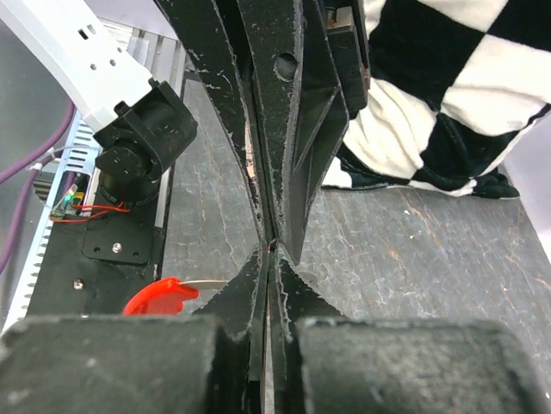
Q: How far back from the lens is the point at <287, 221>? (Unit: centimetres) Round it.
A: 15
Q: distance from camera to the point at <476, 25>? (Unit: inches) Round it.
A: 17
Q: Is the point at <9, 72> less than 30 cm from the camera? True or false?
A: False.
